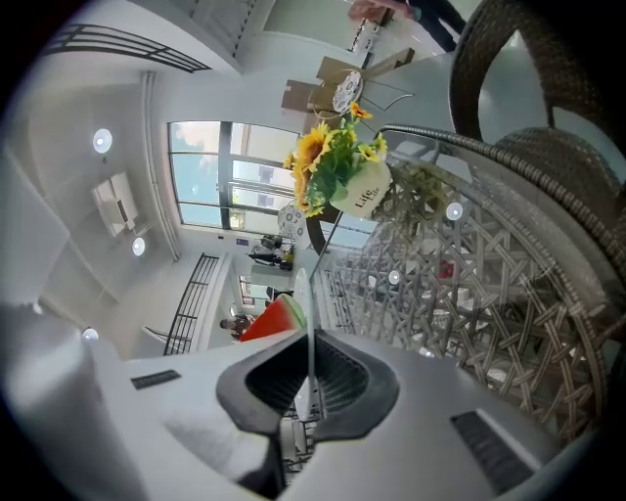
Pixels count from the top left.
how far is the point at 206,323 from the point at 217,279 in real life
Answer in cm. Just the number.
140.0
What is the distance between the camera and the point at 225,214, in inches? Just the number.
163.5
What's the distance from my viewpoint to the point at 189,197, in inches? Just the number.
139.3
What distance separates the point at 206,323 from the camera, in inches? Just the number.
122.9
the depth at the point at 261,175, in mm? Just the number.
3591
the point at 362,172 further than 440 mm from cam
nope
